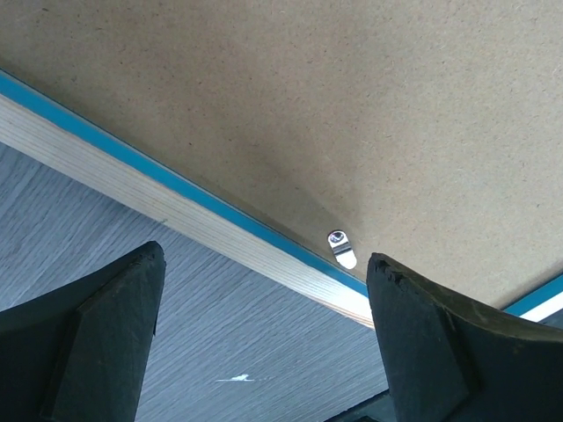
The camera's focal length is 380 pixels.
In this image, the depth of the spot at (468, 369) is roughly 7.4 centimetres.
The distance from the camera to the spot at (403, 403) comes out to 11.0 centimetres.
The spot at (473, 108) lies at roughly 13.0 centimetres from the camera.
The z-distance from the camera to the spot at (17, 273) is 16.1 centimetres.
